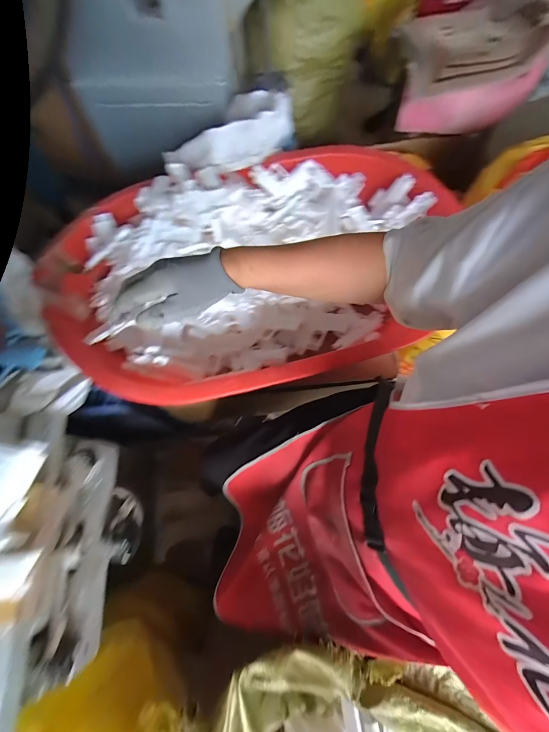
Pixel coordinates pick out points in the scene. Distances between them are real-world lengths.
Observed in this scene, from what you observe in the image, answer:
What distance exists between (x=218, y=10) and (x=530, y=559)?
1167 millimetres

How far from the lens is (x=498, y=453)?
179 millimetres

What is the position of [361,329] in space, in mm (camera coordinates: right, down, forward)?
(224, -95, 758)

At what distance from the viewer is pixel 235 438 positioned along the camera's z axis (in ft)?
3.58

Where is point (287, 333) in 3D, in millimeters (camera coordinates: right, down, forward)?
(33, -82, 741)

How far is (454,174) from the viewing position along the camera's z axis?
1185 millimetres

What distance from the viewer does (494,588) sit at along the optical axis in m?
0.19

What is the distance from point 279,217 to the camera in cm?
77.4

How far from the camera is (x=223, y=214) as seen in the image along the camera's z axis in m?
0.72

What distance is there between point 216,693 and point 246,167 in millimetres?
1132

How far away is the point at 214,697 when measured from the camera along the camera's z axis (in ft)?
1.75

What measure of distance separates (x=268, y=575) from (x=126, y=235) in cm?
75.7

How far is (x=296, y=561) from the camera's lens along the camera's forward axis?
0.49 metres

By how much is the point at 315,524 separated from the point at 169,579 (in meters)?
0.59

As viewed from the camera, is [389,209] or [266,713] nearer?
[266,713]

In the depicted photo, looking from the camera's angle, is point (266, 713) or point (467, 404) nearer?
point (467, 404)

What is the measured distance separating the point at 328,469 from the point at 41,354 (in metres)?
0.60

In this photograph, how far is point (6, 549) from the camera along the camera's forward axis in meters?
0.21

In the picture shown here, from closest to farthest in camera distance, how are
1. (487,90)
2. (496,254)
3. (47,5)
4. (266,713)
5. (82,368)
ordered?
(496,254)
(266,713)
(82,368)
(47,5)
(487,90)

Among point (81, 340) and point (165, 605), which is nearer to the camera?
point (81, 340)

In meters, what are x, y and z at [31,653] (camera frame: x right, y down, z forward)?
(-0.187, 0.222, 0.226)

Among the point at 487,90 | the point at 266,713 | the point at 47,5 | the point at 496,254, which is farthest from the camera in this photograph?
the point at 487,90

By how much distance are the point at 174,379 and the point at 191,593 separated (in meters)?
0.62
